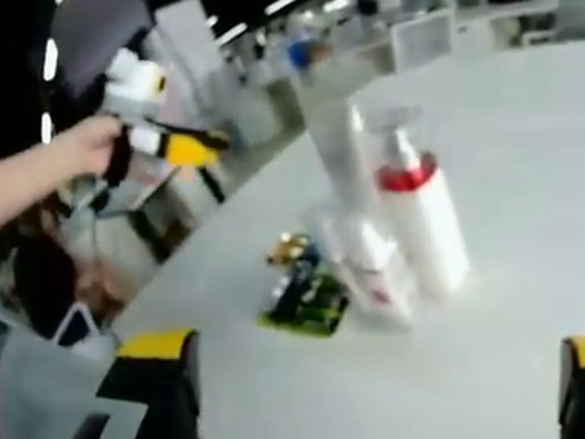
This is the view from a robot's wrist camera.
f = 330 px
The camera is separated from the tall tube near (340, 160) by 242 millimetres.
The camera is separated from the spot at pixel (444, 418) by 178 millimetres.
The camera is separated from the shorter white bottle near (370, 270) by 222 millimetres.
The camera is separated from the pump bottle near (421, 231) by 223 millimetres.
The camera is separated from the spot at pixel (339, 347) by 280 millimetres.
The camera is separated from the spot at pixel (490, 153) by 391 millimetres.
